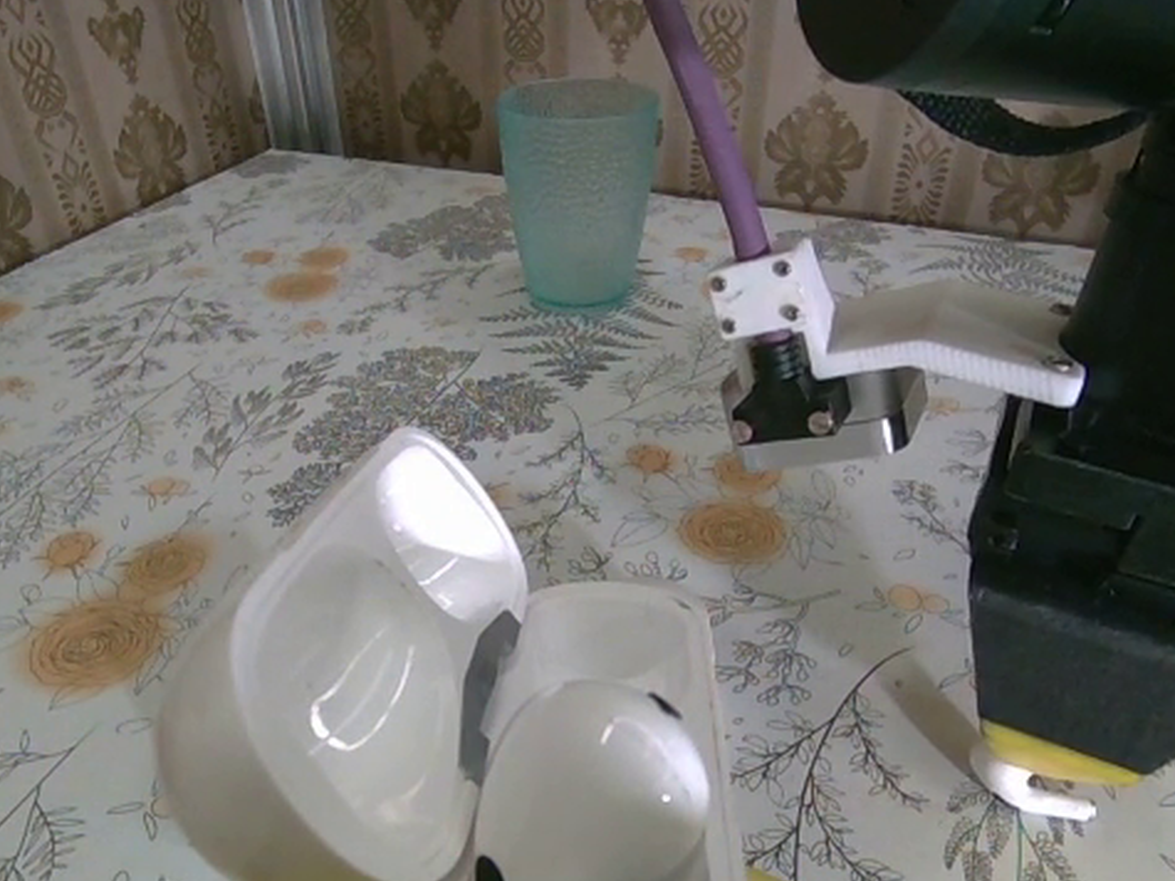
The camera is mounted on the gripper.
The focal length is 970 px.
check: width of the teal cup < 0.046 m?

no

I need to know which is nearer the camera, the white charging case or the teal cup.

The white charging case is nearer.

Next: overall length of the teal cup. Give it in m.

About 0.114 m, I think.

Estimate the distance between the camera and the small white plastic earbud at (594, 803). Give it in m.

It's roughly 0.061 m from the lens.

